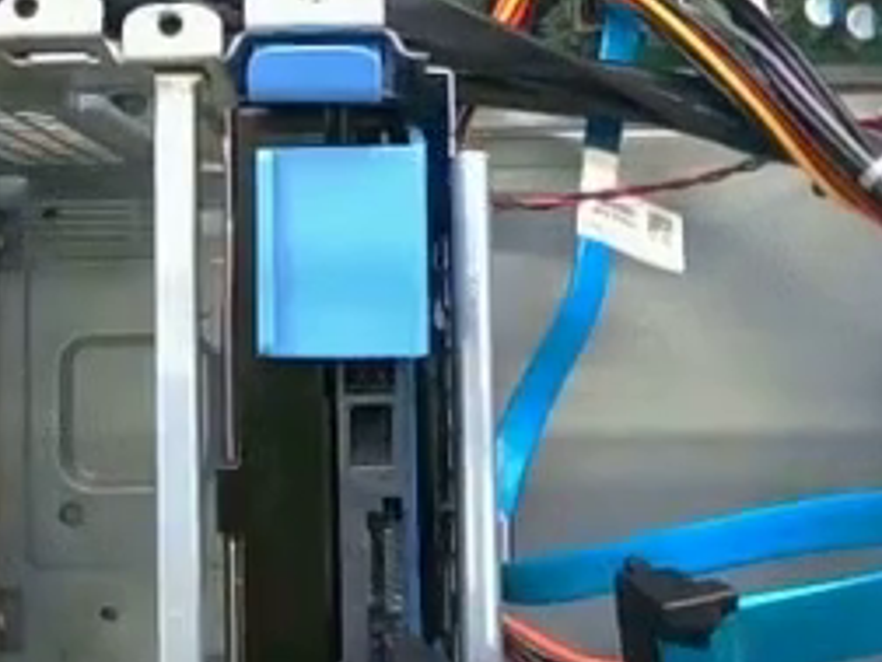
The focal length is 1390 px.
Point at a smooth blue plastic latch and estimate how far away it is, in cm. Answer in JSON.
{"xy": [337, 204], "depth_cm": 17.3}
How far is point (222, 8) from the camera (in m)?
0.26
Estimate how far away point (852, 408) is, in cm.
32.9
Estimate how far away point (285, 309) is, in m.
0.17
